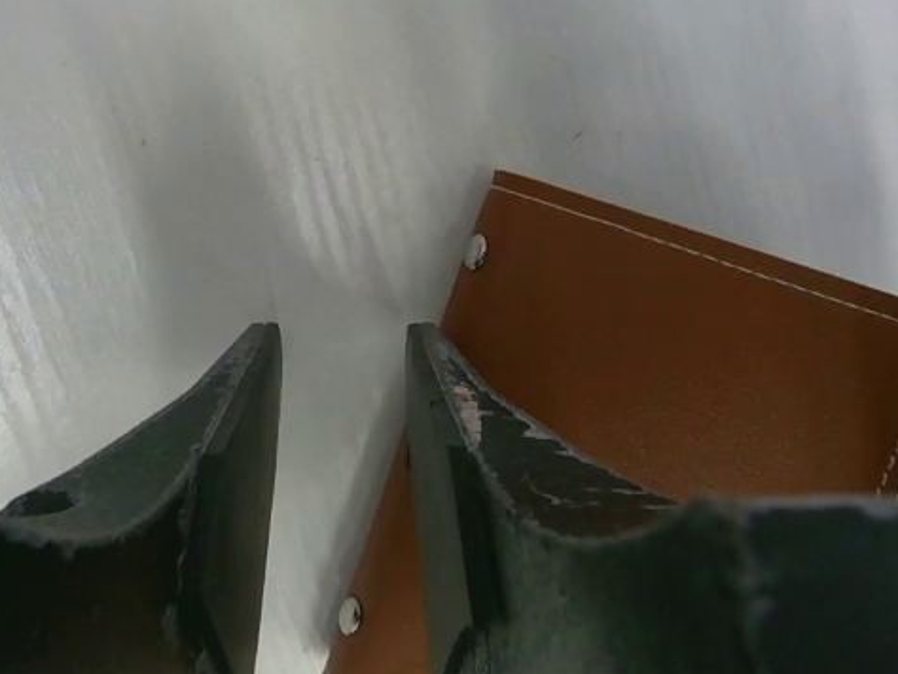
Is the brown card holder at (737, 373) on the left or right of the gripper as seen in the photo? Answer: Right, that's it.
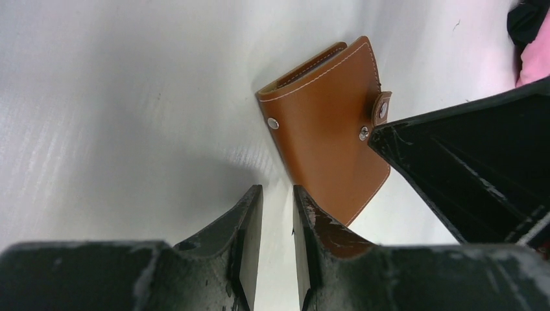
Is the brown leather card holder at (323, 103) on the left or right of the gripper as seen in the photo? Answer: Right, that's it.
